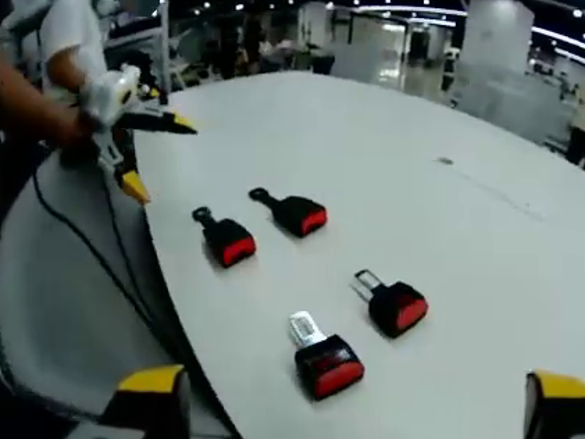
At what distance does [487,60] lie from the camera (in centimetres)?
321.0

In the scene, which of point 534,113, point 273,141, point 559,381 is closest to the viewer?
point 559,381

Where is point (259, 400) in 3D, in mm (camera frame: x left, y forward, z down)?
(35, 220, 155)

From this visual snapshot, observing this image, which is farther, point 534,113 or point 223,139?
point 534,113

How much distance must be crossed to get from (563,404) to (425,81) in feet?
15.983

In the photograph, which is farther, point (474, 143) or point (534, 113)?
point (534, 113)

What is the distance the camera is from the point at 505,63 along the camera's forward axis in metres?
3.031

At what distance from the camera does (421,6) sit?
4.067 meters

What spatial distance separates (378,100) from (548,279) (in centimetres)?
98.4

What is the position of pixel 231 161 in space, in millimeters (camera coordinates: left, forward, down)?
(134, 621, -125)

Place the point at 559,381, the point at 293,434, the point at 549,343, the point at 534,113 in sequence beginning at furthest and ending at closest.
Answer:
the point at 534,113
the point at 549,343
the point at 293,434
the point at 559,381

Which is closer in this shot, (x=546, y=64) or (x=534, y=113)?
(x=534, y=113)

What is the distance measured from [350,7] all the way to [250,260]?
6119 millimetres

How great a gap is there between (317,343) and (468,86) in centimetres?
357.1

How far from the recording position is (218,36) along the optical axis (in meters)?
4.357

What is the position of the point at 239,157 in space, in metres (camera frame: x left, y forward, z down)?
(0.119, 0.635, -0.136)

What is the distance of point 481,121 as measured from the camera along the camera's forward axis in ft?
3.091

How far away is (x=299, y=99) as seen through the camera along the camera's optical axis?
1.104 metres

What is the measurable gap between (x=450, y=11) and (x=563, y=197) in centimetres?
528.7

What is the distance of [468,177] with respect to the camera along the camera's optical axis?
1.763 feet

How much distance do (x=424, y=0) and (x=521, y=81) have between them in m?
3.231

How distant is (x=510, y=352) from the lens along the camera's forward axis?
221mm

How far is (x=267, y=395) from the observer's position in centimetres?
22.4
